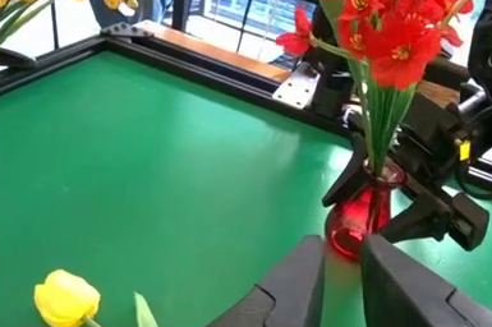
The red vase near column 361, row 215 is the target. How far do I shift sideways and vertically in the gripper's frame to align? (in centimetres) Right: 4.7 centimetres, down: 10.8 centimetres
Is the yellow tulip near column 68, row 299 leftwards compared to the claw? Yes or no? Yes
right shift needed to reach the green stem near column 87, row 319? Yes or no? No
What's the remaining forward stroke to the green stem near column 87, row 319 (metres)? 0.147 metres
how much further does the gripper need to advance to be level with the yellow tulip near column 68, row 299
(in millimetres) 144 millimetres
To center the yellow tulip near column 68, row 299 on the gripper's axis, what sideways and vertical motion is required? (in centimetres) Left: 17.2 centimetres, down: 11.9 centimetres
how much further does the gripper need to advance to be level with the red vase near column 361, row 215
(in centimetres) 26.4 centimetres
